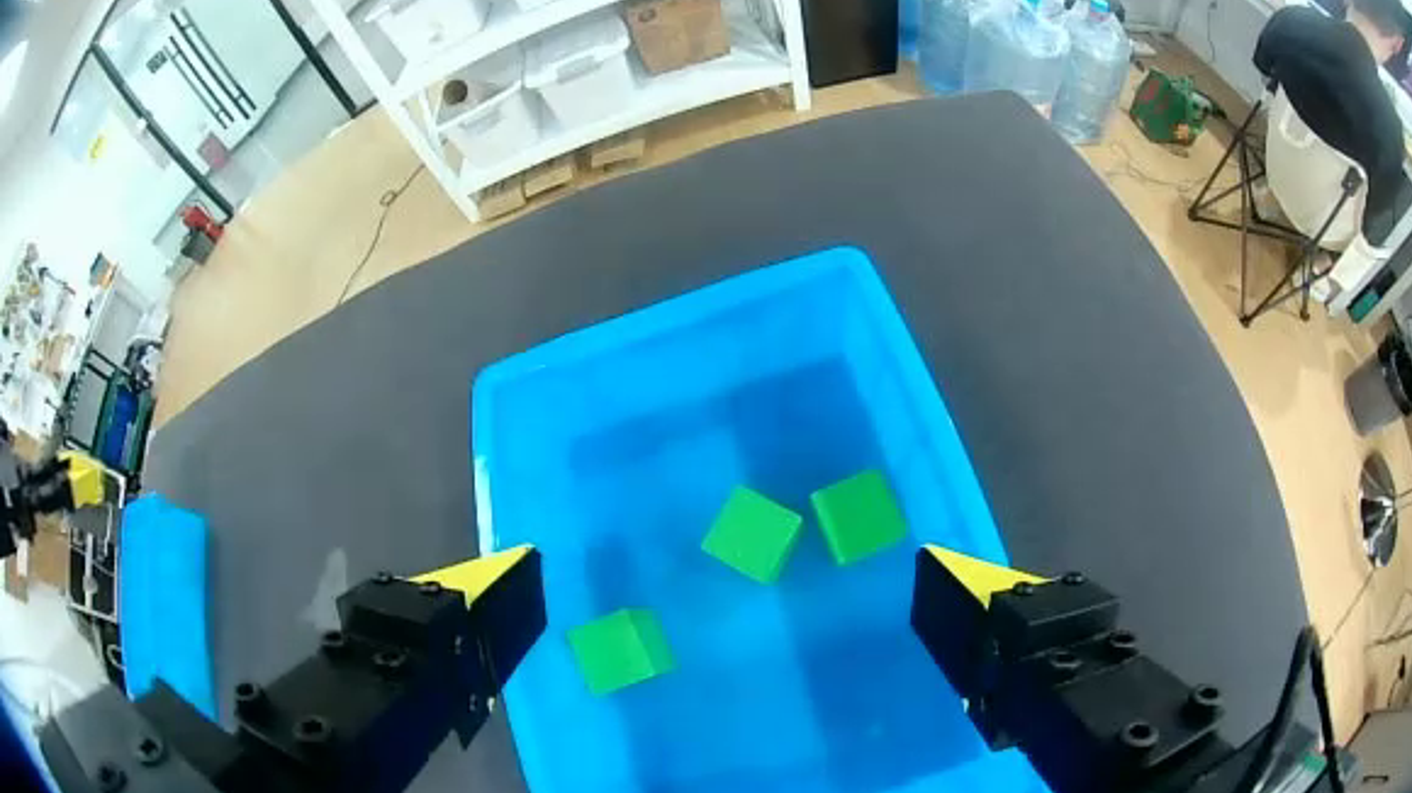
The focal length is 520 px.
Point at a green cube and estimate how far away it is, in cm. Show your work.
Pixel: (755, 531)
Edges: (718, 514), (790, 555)
Apparent size = sqrt((790 - 718)**2 + (555 - 514)**2) = 83 px
Real size ~ 3.2 cm
Depth = focal length * real size / apparent size = 520 * 3.2 / 83 = 20.0 cm
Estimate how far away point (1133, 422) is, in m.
0.213
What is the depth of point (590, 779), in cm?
14.9
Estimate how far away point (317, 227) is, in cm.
174.9
